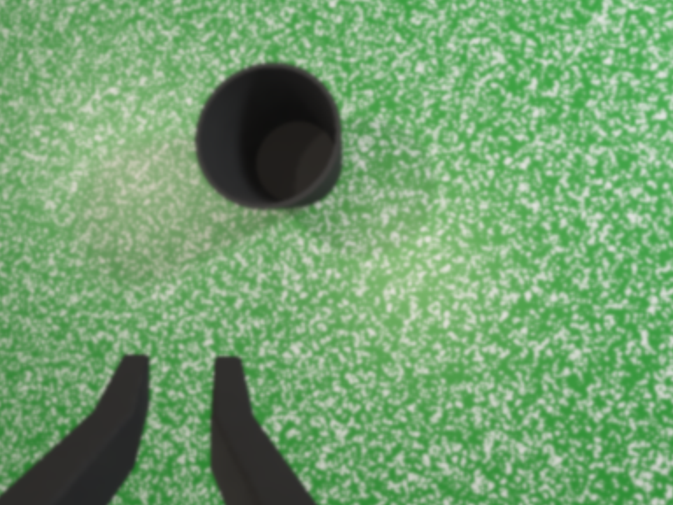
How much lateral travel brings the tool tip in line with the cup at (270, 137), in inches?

1.4 inches right.

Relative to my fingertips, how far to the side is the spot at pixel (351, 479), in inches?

3.1 inches right.

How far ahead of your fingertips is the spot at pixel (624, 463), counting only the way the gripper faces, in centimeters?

About 21.4 centimeters.

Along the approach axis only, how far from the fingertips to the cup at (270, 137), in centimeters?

About 33.8 centimeters.

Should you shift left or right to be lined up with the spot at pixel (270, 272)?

Right.

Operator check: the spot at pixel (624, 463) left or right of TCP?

Right.

